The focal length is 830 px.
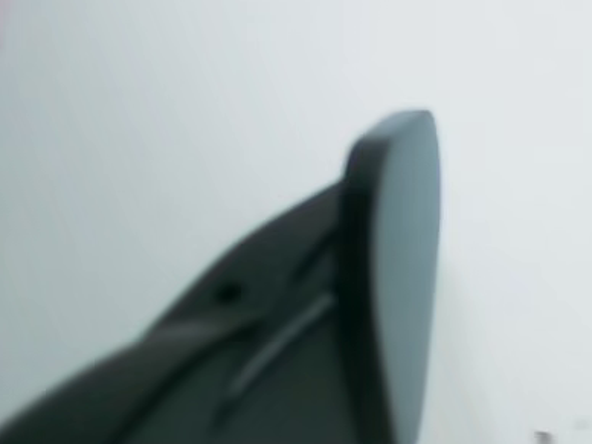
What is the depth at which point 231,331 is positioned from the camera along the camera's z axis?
0.275 feet

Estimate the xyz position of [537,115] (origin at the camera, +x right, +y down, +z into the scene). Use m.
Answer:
(0.076, -0.035, 0.258)

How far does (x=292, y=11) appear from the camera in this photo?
332 mm

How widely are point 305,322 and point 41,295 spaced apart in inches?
9.21

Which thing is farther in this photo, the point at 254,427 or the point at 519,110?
the point at 519,110

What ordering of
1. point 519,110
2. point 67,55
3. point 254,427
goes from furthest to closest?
1. point 67,55
2. point 519,110
3. point 254,427

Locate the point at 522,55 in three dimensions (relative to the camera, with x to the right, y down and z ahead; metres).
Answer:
(0.076, -0.057, 0.273)

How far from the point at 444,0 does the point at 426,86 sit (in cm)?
4.0

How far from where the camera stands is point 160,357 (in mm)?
81

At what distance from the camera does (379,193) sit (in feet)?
0.313

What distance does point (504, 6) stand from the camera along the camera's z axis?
0.288m

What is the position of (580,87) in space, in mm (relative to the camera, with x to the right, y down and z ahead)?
(90, -44, 256)

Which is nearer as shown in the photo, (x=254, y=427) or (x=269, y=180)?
(x=254, y=427)

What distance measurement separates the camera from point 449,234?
0.818 feet

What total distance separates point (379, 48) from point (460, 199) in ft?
0.250

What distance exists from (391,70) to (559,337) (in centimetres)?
12.0

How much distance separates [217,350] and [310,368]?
12 mm

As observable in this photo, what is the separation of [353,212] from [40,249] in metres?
0.241

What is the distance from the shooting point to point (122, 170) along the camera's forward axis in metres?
0.322

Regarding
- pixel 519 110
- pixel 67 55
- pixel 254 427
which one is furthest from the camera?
pixel 67 55

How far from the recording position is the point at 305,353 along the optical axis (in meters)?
0.088

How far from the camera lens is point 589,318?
8.46 inches
